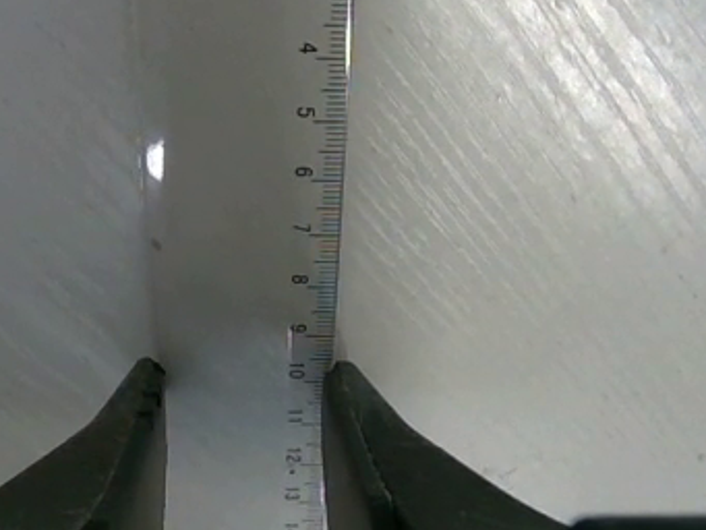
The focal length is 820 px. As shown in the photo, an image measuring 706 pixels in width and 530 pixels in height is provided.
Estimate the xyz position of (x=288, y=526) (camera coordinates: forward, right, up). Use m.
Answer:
(0.167, -0.013, -0.054)

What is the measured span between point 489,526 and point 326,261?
0.068 meters

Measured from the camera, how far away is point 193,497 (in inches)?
6.40

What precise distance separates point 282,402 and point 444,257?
4.1 cm

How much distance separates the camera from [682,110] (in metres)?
0.129

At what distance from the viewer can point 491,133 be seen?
0.424ft

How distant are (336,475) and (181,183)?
0.056 m

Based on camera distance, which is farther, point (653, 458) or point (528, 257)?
point (653, 458)

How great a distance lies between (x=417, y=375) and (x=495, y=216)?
34 mm

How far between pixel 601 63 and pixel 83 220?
85 mm

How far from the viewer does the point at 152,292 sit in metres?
0.140

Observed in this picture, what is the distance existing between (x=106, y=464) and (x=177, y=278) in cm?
5.0

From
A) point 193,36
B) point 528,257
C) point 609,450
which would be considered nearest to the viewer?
point 193,36

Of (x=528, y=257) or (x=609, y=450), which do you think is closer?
(x=528, y=257)

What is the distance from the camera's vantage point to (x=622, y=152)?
0.132m

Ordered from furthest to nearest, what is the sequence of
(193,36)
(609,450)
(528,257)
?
(609,450) > (528,257) > (193,36)

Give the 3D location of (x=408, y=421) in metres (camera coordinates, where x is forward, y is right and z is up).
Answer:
(0.155, 0.010, -0.029)

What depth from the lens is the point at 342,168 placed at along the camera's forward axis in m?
0.131

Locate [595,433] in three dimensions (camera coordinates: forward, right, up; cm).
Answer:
(15.8, 4.5, -3.1)

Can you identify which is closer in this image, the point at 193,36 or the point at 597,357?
the point at 193,36

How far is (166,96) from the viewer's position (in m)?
0.124

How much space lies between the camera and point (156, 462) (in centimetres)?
9.7

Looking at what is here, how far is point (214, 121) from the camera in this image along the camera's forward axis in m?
0.126
